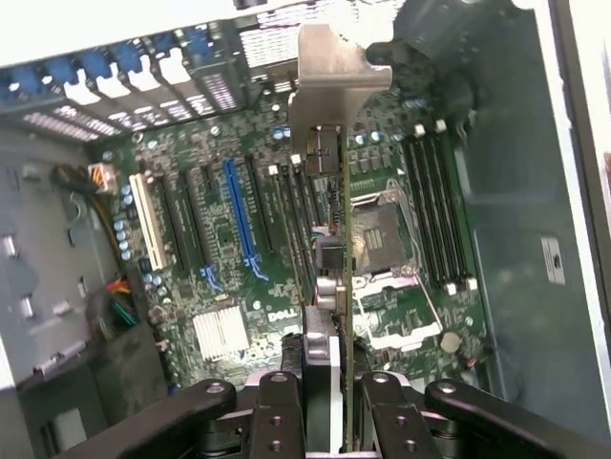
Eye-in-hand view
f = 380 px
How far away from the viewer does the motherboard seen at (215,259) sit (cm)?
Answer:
34.8 cm.
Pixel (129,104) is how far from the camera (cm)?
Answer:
27.2 cm.
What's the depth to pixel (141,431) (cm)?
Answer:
8.0 cm.
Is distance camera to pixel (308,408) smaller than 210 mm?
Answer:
Yes.
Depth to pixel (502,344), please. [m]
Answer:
0.342 m.
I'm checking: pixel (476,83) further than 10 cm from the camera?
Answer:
Yes.
